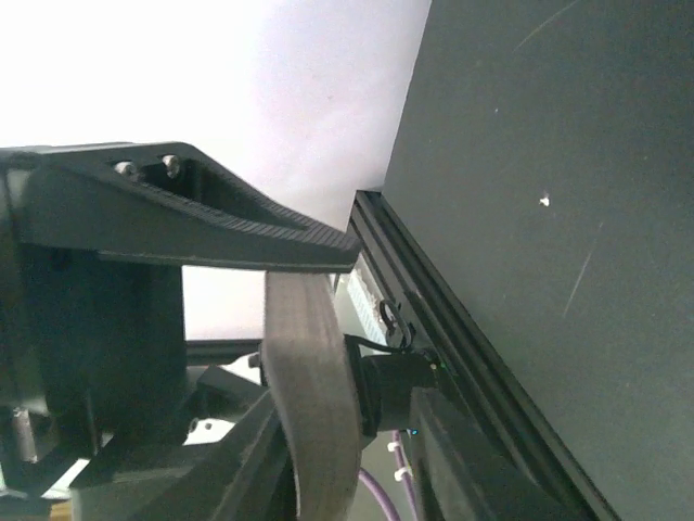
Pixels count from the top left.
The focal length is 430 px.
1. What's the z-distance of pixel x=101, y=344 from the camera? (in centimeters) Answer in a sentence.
Relative to the camera, pixel x=101, y=344 sits at a depth of 12.9 cm.
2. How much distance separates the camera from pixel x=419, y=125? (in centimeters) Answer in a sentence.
The distance from the camera to pixel x=419, y=125 comes out to 43.3 cm.
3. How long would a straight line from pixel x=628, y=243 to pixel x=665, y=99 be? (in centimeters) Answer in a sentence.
The real-world distance between pixel x=628, y=243 and pixel x=665, y=99 is approximately 6.9 cm.
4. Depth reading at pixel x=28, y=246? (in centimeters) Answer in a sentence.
Seen from the camera, pixel x=28, y=246 lies at a depth of 10.2 cm.
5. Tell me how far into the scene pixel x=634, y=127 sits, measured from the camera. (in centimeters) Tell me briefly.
The picture puts pixel x=634, y=127 at a depth of 21.0 cm.
